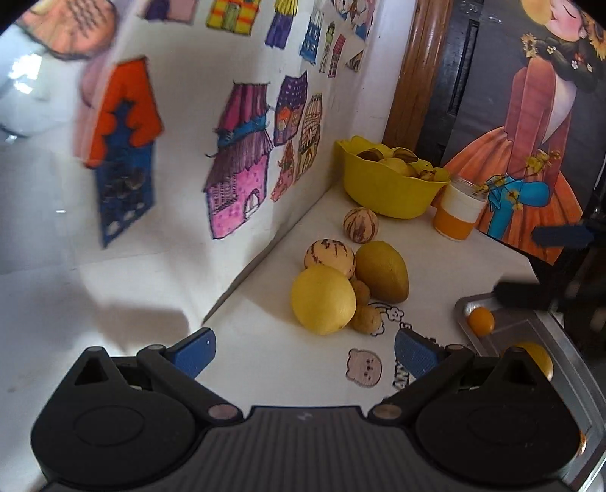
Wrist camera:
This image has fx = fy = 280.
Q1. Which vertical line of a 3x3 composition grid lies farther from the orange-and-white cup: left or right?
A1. Left.

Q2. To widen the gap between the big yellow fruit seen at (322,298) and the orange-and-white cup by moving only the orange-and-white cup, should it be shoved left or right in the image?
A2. Right.

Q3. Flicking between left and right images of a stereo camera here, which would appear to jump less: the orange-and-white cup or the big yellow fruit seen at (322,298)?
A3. The orange-and-white cup.

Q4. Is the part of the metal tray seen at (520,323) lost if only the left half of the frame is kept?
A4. Yes.

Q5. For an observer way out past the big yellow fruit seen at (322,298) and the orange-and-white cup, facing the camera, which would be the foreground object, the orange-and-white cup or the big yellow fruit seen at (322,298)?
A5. The orange-and-white cup.

